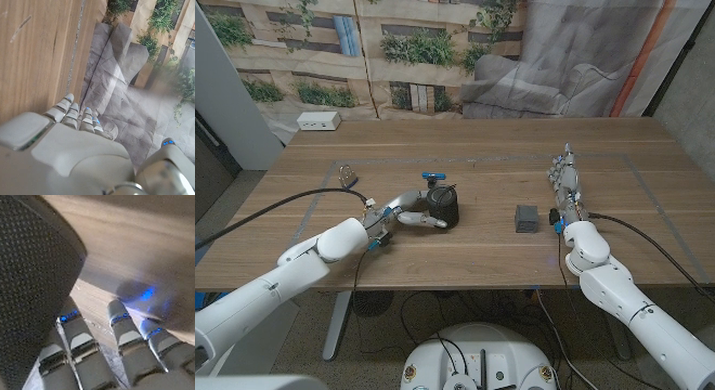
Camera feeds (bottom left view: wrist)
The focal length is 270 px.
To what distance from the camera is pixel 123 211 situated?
3.67 inches

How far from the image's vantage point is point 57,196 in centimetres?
11.3

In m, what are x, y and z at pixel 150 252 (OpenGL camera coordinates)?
(0.021, 0.014, -0.107)

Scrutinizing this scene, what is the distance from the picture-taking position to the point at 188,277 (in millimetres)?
106

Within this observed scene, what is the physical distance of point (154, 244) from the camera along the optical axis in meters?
0.100

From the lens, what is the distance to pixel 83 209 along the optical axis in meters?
0.109

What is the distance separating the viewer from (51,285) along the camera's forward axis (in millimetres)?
125

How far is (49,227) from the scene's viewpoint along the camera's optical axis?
0.122 m

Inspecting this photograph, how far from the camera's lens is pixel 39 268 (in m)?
0.122

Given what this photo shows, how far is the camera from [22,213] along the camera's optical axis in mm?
115
